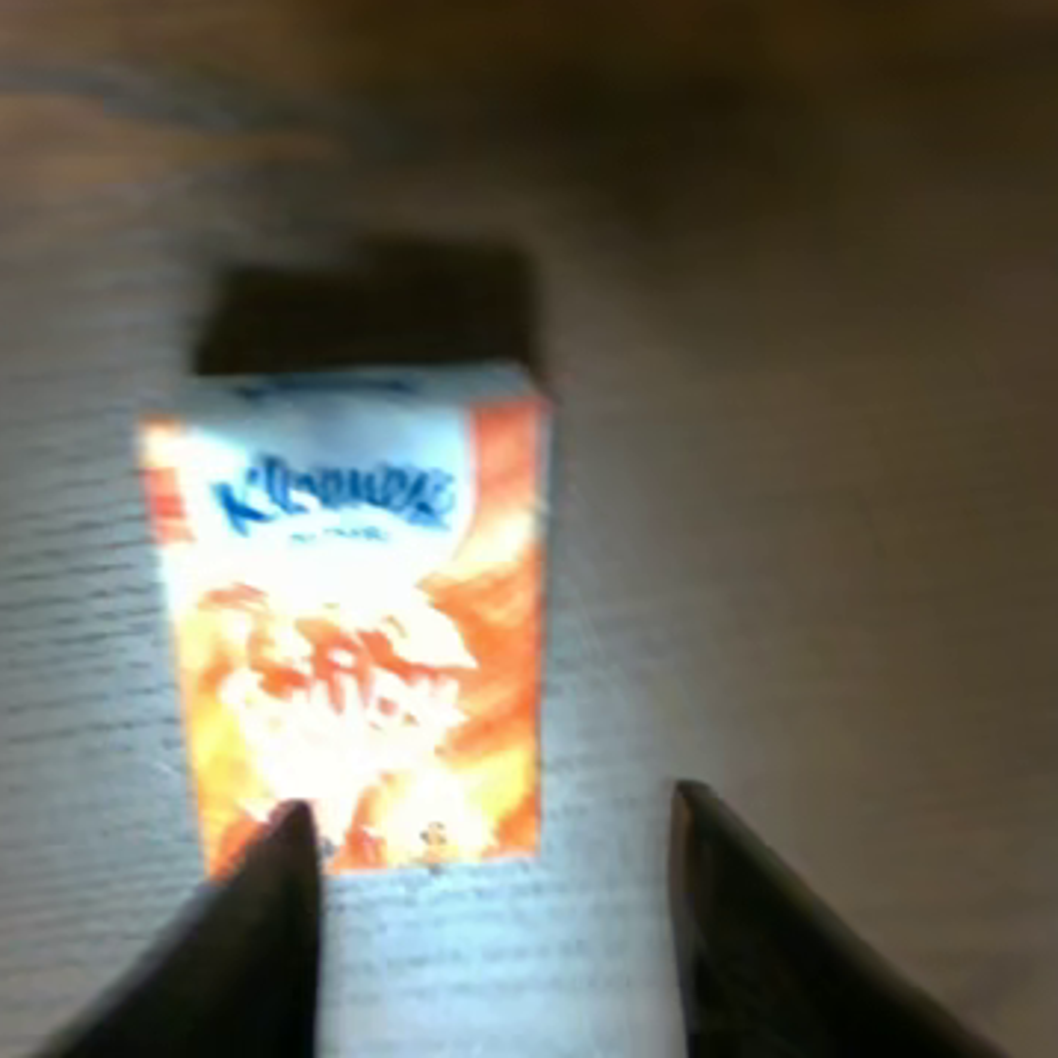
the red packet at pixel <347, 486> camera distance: 11.6 cm
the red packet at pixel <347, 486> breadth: 4.8 cm
